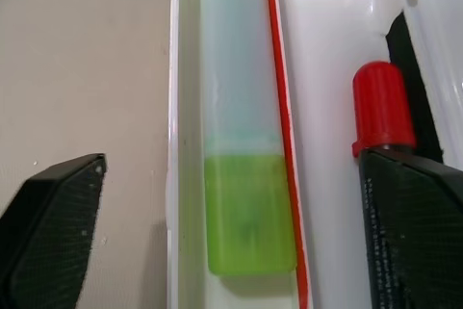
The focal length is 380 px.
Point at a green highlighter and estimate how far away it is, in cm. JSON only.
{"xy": [250, 232], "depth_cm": 11.6}
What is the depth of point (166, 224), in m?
0.138
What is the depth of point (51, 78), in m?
0.158
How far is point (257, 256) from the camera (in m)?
0.114
